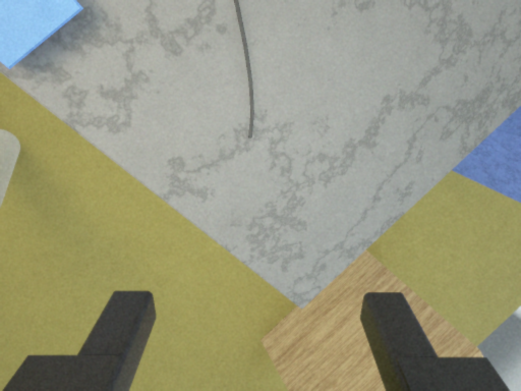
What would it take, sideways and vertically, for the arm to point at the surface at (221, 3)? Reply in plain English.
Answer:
The offset is 31 mm left and 107 mm up.
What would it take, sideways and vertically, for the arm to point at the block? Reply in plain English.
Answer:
The offset is 147 mm left and 89 mm up.
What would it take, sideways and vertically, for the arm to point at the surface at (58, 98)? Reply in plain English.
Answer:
The offset is 155 mm left and 40 mm up.
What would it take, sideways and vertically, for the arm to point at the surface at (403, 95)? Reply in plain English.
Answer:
The offset is 174 mm right and 19 mm up.
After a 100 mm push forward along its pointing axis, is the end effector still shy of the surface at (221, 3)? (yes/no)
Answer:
yes
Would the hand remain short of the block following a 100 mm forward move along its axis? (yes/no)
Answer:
yes
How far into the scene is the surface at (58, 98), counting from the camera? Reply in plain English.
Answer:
It's roughly 263 mm from the lens.
